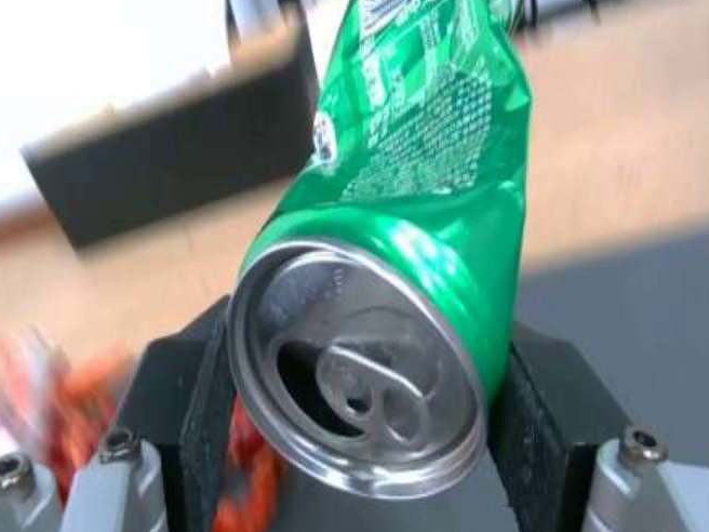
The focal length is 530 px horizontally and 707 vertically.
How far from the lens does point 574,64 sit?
396 mm

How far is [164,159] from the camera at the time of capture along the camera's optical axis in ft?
1.31

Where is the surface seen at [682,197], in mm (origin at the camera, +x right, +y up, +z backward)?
(162, 25, -276)

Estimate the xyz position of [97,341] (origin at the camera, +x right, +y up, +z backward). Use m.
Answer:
(-0.170, -0.037, -0.329)

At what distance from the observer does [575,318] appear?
0.24 m

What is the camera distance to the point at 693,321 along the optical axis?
22.5cm

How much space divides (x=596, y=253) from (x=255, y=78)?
239 millimetres

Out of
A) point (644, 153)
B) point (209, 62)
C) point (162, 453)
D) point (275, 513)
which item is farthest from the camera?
point (209, 62)

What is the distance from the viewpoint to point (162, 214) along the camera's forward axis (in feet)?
1.38

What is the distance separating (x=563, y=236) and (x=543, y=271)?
0.02m

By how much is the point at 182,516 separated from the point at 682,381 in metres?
0.20

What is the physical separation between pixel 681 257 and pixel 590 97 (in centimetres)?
13.7

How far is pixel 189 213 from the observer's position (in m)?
0.42

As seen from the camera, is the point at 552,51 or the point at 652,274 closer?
the point at 652,274

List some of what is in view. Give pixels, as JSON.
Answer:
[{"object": "dented green can", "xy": [402, 249]}]

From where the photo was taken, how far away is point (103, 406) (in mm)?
214

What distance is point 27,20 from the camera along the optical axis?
43.8 centimetres

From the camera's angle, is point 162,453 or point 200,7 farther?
point 200,7
